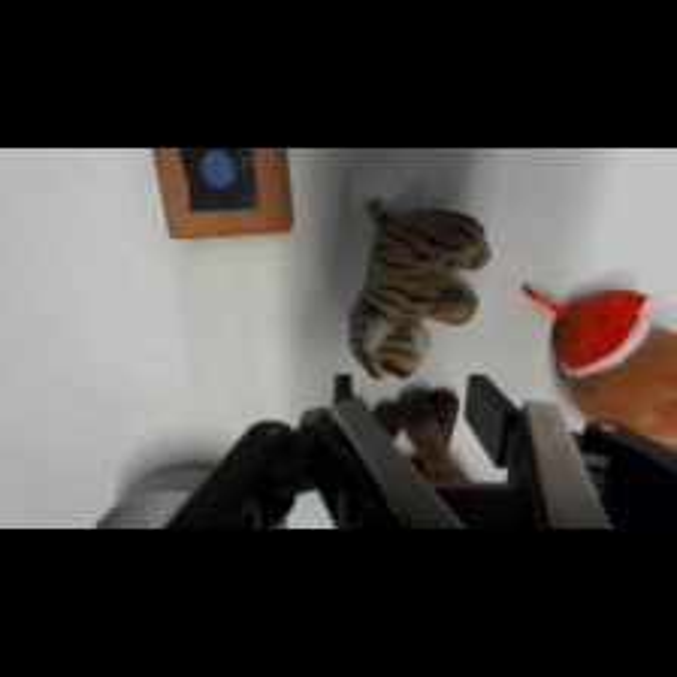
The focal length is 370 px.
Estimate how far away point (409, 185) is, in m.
0.296
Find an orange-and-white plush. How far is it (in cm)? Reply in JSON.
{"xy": [621, 367], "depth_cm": 28.0}
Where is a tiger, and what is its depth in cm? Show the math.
Location: (409, 282)
Opposite edges: (407, 377), (433, 210)
Span in the image = √((433 - 407)² + (377 - 210)²) = 169 px
Real span ≈ 12.7 cm
Depth = focal length × real span / span in the image = 370 × 12.7 / 169 = 27.8 cm
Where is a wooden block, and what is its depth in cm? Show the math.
Location: (207, 191)
Opposite edges: (164, 193), (288, 193)
Span in the image = 288 - 164 = 124 px
Real span ≈ 8.9 cm
Depth = focal length × real span / span in the image = 370 × 8.9 / 124 = 26.6 cm
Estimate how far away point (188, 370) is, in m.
0.347
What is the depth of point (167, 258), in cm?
31.3
